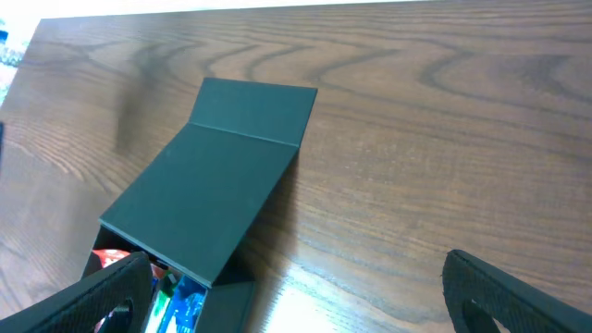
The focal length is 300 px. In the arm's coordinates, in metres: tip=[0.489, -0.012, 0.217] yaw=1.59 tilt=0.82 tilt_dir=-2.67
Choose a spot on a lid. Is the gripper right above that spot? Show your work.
Lid: pixel (183, 212)
Going straight down, the gripper lands at: (394, 261)
Error right in the picture ≈ -0.223 m
Error up in the picture ≈ 0.053 m
Picture right, in the arm's axes = (cos(yaw), sin(yaw)) = (cos(1.59), sin(1.59)) = (-0.019, 1.000)
Picture up, in the arm's axes = (-sin(yaw), cos(yaw)) = (-1.000, -0.019)
Move = error right × picture right + error up × picture up = -0.223 × (-0.019, 1.000) + 0.053 × (-1.000, -0.019) = (-0.049, -0.224) m
New position = tip + move = (0.489, -0.012) + (-0.049, -0.224) = (0.440, -0.236) m
Length of the move = √((-0.049)² + (-0.224)²) = 0.229 m
Lined up (within 0.02 m)? 0.229 ≥ 0.02, so no
